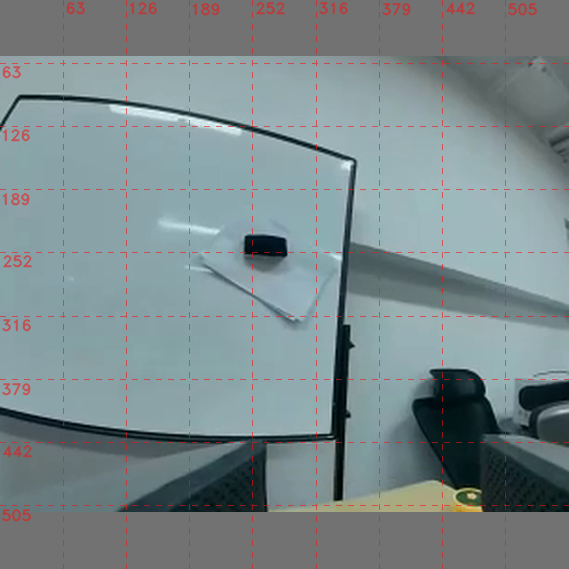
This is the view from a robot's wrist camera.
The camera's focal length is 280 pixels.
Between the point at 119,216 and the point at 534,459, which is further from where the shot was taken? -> The point at 119,216.
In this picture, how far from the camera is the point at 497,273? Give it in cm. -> 113.8 centimeters.
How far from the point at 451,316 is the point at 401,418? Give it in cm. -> 56.4 centimeters.
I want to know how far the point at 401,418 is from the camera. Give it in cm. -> 102.8 centimeters.
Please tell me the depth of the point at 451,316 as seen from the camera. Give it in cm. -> 119.3 centimeters.
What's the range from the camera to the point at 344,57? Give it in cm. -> 122.3 centimeters.
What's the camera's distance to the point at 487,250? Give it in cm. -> 115.2 centimeters.
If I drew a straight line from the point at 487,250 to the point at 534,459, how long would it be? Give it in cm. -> 147.1 centimeters.
